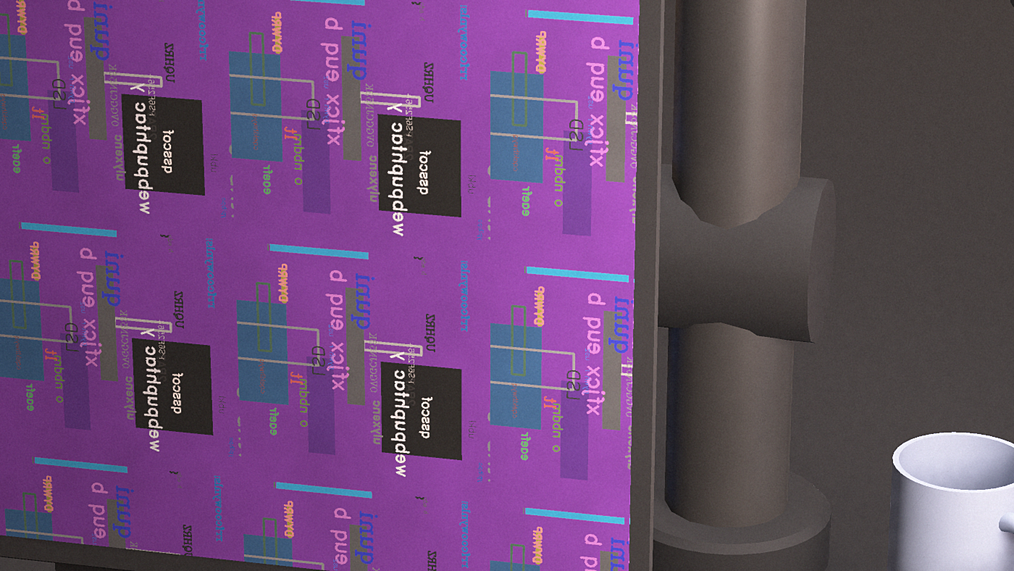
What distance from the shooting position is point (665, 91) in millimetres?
2459

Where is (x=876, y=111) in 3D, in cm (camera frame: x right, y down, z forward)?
(27.1, -12.8, 241.9)

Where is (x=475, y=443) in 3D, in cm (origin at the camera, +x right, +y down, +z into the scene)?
(-1.4, 6.8, 142.7)

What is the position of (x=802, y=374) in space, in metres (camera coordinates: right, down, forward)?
(0.177, 0.054, 1.973)

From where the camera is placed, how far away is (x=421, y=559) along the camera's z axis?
4.772 ft

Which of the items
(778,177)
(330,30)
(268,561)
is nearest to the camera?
(330,30)

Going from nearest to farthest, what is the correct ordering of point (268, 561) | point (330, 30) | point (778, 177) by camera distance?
point (330, 30), point (268, 561), point (778, 177)

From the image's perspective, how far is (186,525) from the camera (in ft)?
4.84

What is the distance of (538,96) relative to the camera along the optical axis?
4.466ft

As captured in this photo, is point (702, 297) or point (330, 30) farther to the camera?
point (702, 297)

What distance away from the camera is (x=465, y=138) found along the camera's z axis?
1.38 metres

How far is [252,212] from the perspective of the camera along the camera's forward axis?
1411 millimetres

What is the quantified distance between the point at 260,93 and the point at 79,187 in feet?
0.32

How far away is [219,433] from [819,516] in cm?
39.4

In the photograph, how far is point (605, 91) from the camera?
1.35 meters

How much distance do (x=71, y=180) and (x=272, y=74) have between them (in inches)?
4.22

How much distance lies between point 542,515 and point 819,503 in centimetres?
33.2

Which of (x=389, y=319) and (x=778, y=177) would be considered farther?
(x=778, y=177)

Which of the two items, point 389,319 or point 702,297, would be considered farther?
point 702,297

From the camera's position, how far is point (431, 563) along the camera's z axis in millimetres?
1454

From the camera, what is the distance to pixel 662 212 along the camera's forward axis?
1651 millimetres

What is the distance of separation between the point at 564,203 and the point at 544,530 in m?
0.15

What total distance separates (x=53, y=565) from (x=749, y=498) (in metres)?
0.37
